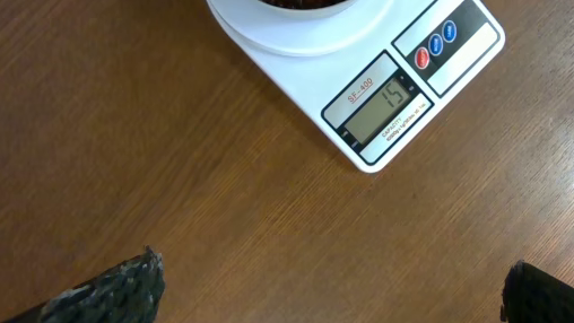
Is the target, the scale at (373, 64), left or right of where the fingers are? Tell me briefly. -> Right, as far as I can tell.
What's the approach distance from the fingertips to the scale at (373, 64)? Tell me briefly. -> 19.8 centimetres forward.
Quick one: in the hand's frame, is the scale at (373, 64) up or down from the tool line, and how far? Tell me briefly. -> Moving 1.0 centimetres up aligns it.
